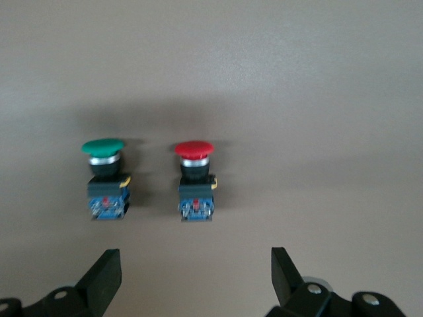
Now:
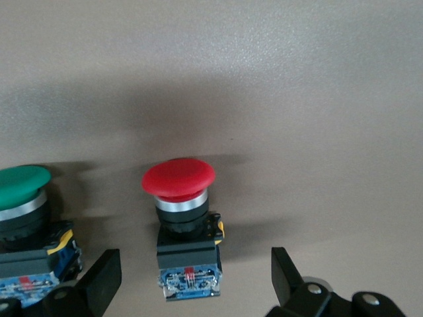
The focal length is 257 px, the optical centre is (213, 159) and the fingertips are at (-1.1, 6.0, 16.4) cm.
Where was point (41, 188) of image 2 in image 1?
[118, 151]
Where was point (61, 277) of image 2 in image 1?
[124, 202]
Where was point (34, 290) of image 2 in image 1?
[109, 207]
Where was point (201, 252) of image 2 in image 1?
[203, 190]
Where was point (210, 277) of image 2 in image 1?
[207, 208]
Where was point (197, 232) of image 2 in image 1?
[202, 180]
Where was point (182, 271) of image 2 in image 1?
[192, 202]
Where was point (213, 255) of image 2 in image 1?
[210, 193]
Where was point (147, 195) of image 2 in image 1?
[173, 160]
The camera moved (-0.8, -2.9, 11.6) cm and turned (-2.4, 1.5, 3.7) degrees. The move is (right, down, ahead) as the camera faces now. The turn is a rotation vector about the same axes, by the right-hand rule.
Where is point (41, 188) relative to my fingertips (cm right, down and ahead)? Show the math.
Match in image 1: (118, 151)
Lens distortion: small
Without the rotation = (118, 151) rotated by (2.4, -1.5, -3.7) degrees = (109, 147)
Disparity in x = 109 − 41 = 68 px
Pixels from centre = 109 − 213 = -104 px
Depth = (focal length × move right − pixels from centre × move ahead) / disparity = (257 × (-0.8) − (-104) × 11.6) / 68 = (-205.6 − (-1206.4)) / 68 = 1000.8 / 68 = 14.7 cm
Right of the camera ≈ -10.0 cm
Down from the camera ≈ 1.7 cm
From the fingertips = (right, down, depth) − fingertips = (-10.0, 1.7, 14.7) − (-1.1, 6.0, 16.4) = (-8.9, -4.3, -1.7) cm
If I closed now, would that point be between the fingertips? no
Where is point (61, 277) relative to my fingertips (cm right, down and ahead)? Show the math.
Match in image 1: (124, 202)
Lens distortion: small
Without the rotation = (124, 202) rotated by (2.4, -1.5, -3.7) degrees = (120, 197)
Disparity in y = 197 − 277 = -80 px
Pixels from centre = 197 − 159 = 38 px
Depth = (focal length × move down − pixels from centre × move ahead) / disparity = (257 × (-2.9) − 38 × 11.6) / (-80) = (-745.3 − 440.8) / (-80) = -1186.1 / (-80) = 14.8 cm
Right of the camera ≈ -8.8 cm
Down from the camera ≈ 7.0 cm
From the fingertips = (right, down, depth) − fingertips = (-8.8, 7.0, 14.8) − (-1.1, 6.0, 16.4) = (-7.7, 1.0, -1.6) cm
If I closed now, would that point be between the fingertips? no
